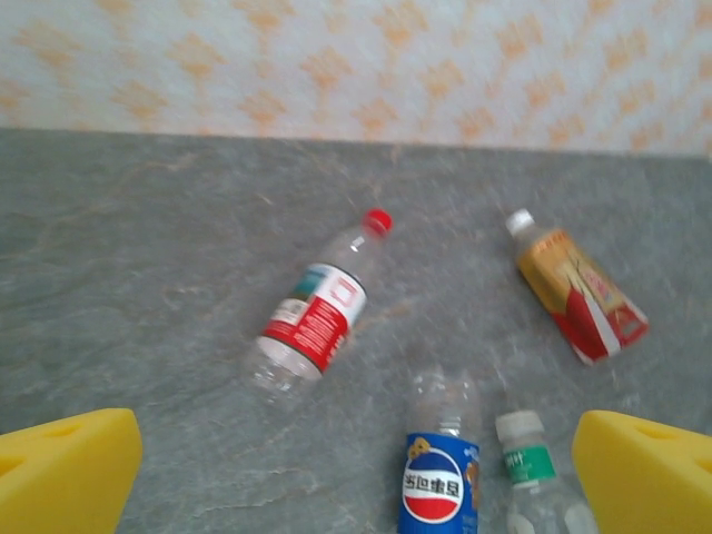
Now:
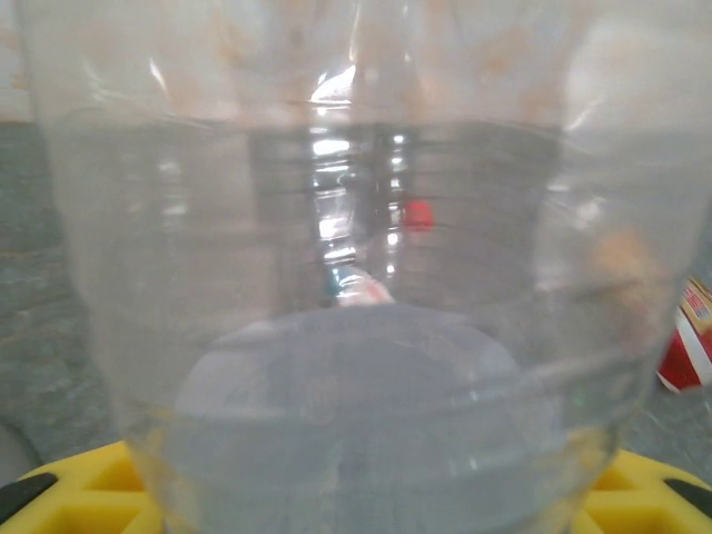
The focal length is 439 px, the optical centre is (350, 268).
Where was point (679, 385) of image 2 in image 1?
[593, 356]
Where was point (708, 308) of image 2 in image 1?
[611, 294]
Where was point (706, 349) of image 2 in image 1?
[611, 326]
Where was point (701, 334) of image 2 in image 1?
[607, 314]
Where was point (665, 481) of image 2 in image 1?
on the gripper
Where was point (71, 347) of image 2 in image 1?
[46, 350]
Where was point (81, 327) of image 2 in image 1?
[56, 330]
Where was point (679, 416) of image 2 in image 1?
[593, 383]
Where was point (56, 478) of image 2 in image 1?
on the gripper
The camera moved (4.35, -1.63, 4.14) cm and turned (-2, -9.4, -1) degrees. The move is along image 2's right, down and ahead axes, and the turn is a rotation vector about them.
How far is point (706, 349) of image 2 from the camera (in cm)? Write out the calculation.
In image 1: (611, 326)
Lens distortion: small
With the camera's turn undone = (611, 326) rotated by (2, 9.4, 1) degrees = (717, 322)
Parallax in y = 322 - 349 = -27 px
Pixels from centre = 322 - 268 = 54 px
Depth = (focal length × move down - pixels from centre × move ahead) / parallax = (439 × (-1.63) - 54 × 4.14) / (-27) = (-715.57 - 223.56) / (-27) = -939.13 / (-27) = 34.8 cm
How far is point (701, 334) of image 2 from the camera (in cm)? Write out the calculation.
In image 1: (607, 314)
Lens distortion: small
With the camera's turn undone = (607, 314) rotated by (2, 9.4, 1) degrees = (713, 309)
Parallax in y = 309 - 334 = -25 px
Pixels from centre = 309 - 268 = 41 px
Depth = (focal length × move down - pixels from centre × move ahead) / parallax = (439 × (-1.63) - 41 × 4.14) / (-25) = (-715.57 - 169.74) / (-25) = -885.31 / (-25) = 35.4 cm
